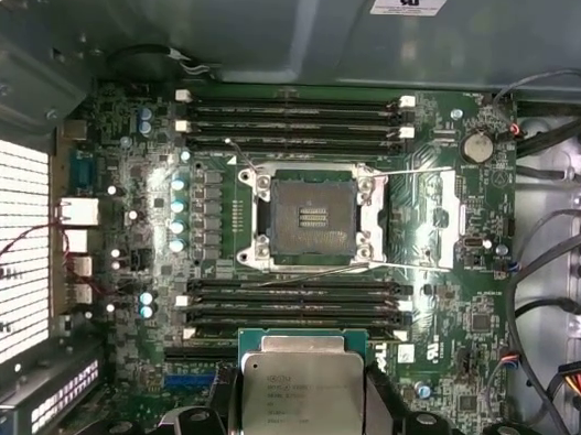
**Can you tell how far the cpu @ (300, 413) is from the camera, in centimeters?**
14.7 centimeters.

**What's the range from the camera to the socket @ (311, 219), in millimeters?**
303 millimeters.

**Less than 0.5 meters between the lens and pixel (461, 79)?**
Yes.

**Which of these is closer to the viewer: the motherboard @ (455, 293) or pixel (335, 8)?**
Pixel (335, 8).

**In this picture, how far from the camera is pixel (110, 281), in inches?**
11.7 inches.

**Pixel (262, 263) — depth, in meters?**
0.301 meters.

